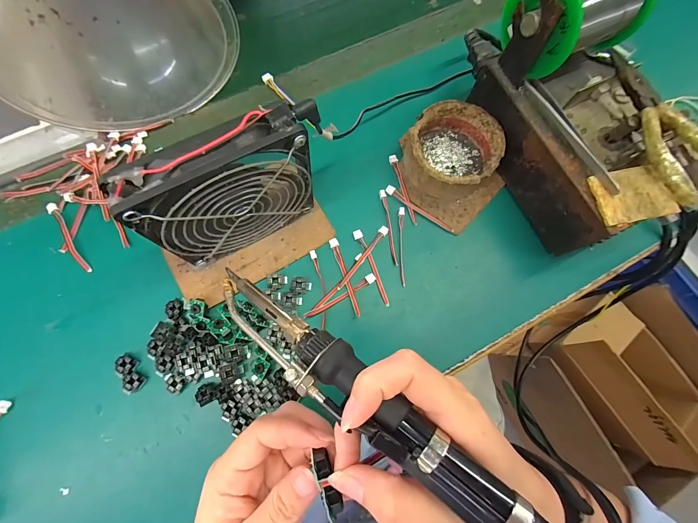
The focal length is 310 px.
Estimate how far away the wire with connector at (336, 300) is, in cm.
28.3
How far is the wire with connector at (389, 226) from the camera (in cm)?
30.1
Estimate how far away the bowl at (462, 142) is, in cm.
30.1
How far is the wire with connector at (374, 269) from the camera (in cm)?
29.2
